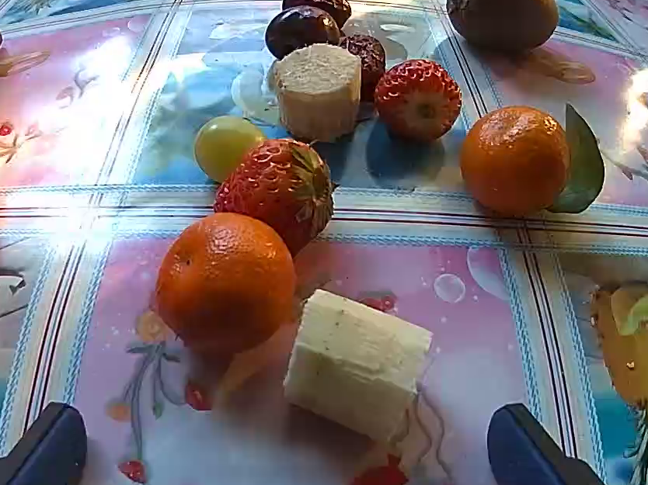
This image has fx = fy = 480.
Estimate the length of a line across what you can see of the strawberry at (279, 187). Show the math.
True size ≈ 2.9 cm
Opposite edges: (237, 164), (330, 215)
Size in pixels = √((330 - 237)² + (215 - 164)²) = 106 px
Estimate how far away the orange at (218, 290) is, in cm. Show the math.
True size ≈ 3.2 cm
Opposite edges: (175, 332), (277, 234)
Size in pixels = √((277 - 175)² + (332 - 234)²) = 141 px
Distance = focal length · true size / size in pixels = 480 · 3.2 / 141 = 10.9 cm
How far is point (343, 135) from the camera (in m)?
0.166
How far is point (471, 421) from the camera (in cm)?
11.0
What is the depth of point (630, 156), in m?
0.166
